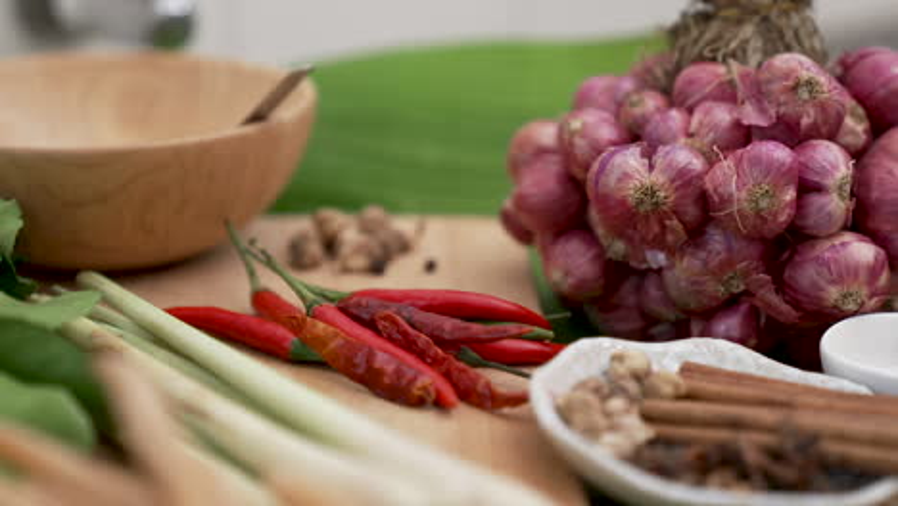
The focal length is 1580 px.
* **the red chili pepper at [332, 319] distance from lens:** 22 inches
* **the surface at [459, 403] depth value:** 21 inches
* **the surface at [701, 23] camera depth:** 23 inches
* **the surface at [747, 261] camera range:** 21 inches
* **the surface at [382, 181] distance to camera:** 30 inches
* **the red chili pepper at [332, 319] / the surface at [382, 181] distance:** 8 inches
